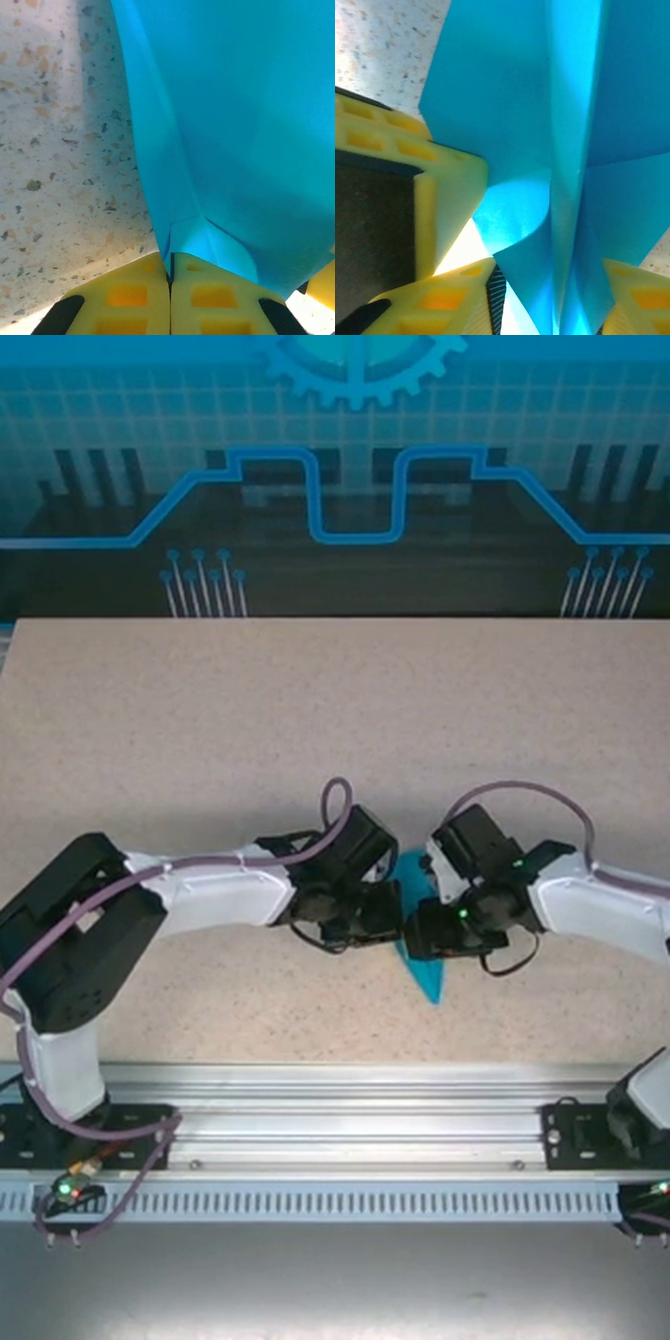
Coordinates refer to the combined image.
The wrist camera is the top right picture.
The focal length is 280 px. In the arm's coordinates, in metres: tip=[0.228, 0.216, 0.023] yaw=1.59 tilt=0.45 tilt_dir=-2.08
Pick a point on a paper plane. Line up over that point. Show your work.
Paper plane: pixel (646, 102)
Going straight down, the gripper lands at: (546, 270)
Error right in the image ~ 0.027 m
Error up in the image ~ 0.054 m
Image right, in the arm's axes = (cos(yaw), sin(yaw)) = (cos(1.59), sin(1.59)) = (-0.019, 1.000)
Image up, in the arm's axes = (-sin(yaw), cos(yaw)) = (-1.000, -0.019)
Move = error right * image right + error up * image up = 0.027 * (-0.019, 1.000) + 0.054 * (-1.000, -0.019) = (-0.055, 0.026) m
Goal = tip + move = (0.228, 0.216) + (-0.055, 0.026) = (0.173, 0.242) m
Length of the move = sqrt((-0.055)**2 + 0.026**2) = 0.061 m
Lined up before the move (within 0.02 m)? 0.061 >= 0.02, so no
